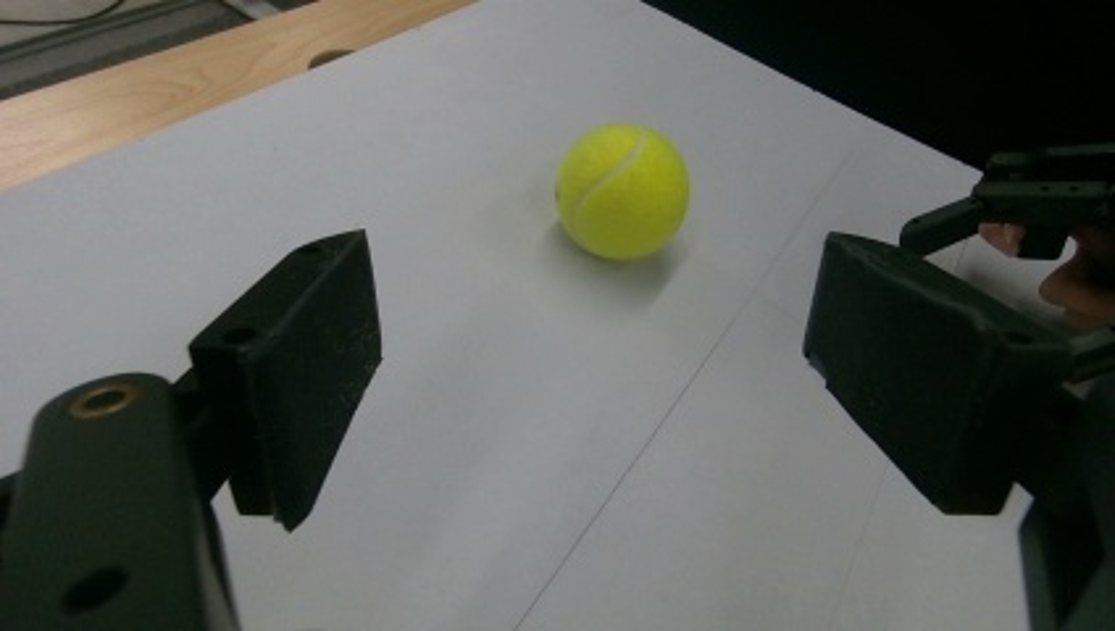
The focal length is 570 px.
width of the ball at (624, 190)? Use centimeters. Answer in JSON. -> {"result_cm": 6.3}
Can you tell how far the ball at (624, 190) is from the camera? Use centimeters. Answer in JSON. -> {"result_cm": 26.0}
